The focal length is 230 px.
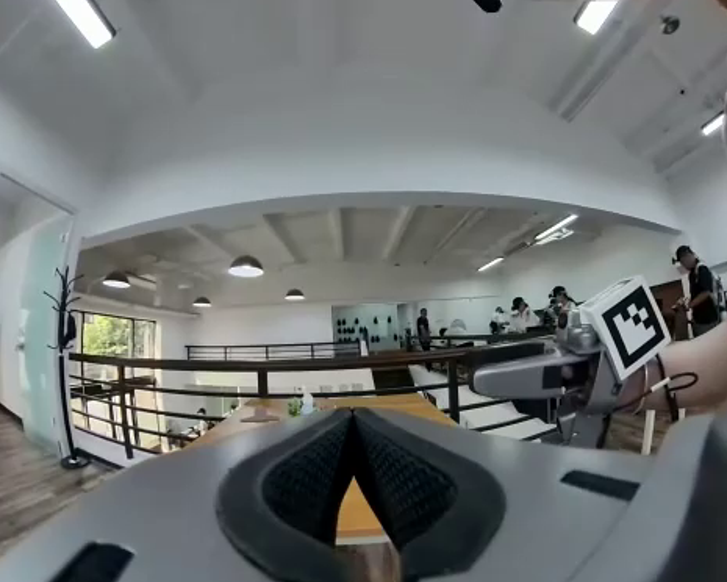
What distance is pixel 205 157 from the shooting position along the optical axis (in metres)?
1.711

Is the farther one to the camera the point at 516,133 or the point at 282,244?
the point at 282,244

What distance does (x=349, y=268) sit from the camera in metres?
7.508

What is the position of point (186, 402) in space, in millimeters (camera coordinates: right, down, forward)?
(-4928, 3153, 5272)

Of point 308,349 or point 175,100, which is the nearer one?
point 175,100

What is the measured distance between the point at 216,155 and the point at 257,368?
1.845 metres

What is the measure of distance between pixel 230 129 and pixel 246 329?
6.510m

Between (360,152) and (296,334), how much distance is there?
20.937ft

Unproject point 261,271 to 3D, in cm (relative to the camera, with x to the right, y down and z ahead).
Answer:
(-154.3, -30.1, 340.1)

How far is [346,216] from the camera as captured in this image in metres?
5.236

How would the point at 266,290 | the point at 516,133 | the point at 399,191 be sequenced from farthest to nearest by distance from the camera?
1. the point at 266,290
2. the point at 516,133
3. the point at 399,191

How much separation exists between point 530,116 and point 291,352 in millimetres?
7751

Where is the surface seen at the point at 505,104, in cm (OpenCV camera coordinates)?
(161.3, -209.3, 203.1)

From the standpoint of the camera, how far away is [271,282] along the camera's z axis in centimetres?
723.3

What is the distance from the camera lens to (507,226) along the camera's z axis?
16.955 feet

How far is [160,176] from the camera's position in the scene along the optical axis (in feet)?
5.474

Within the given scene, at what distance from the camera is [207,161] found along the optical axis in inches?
66.96

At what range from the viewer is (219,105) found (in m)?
1.827

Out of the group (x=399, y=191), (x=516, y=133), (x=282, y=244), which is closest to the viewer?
(x=399, y=191)

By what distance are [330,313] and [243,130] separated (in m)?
6.084

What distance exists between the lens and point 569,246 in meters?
4.715

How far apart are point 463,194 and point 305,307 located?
20.966ft

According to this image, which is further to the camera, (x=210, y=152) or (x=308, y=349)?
(x=308, y=349)
